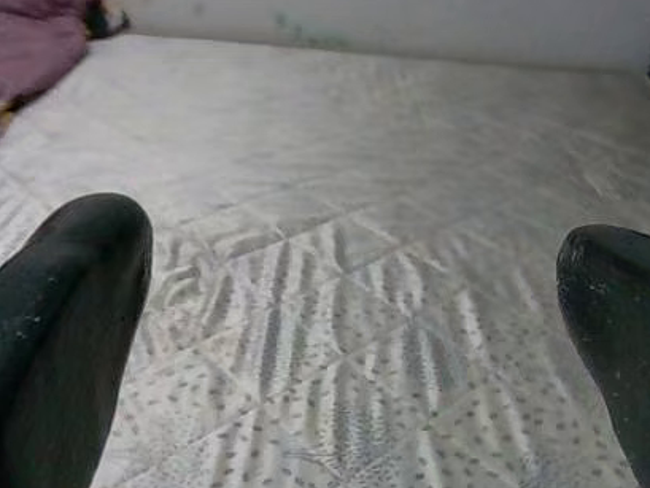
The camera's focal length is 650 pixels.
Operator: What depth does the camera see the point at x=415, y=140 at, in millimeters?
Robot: 1038 mm
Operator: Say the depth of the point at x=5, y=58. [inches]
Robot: 44.2 in
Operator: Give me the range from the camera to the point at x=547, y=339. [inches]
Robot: 25.7 in
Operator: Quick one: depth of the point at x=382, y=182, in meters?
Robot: 0.909 m
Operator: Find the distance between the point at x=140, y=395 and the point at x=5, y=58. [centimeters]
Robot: 84.1 cm
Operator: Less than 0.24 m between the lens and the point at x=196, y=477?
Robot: no
